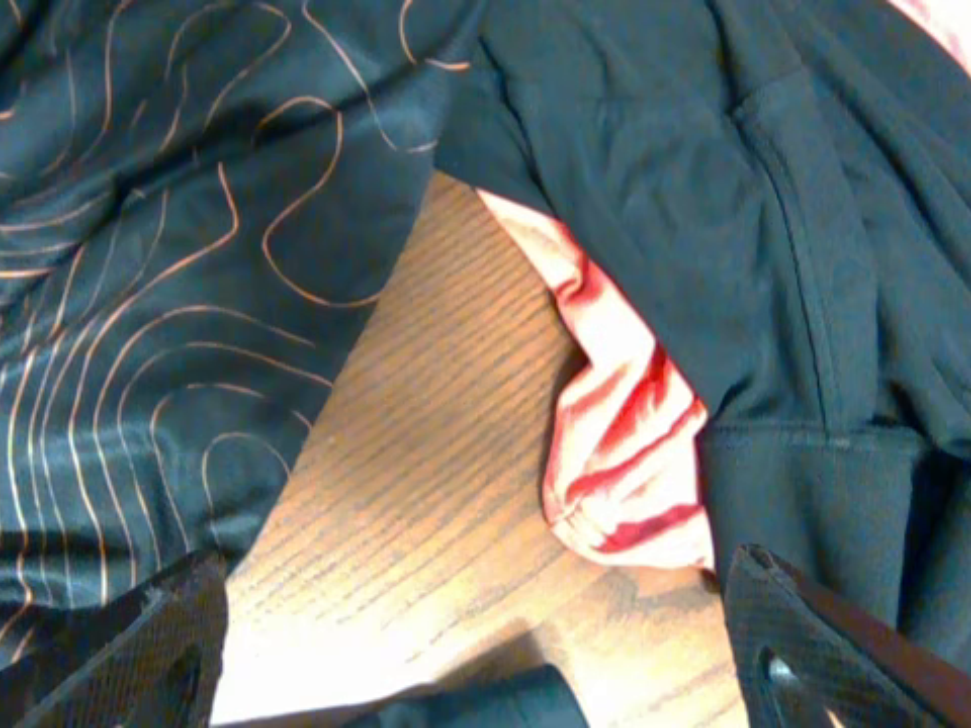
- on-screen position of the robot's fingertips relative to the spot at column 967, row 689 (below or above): above
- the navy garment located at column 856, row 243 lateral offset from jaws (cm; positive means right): 13.4
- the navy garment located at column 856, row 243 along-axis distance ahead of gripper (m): 0.154
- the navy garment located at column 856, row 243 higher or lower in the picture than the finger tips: higher
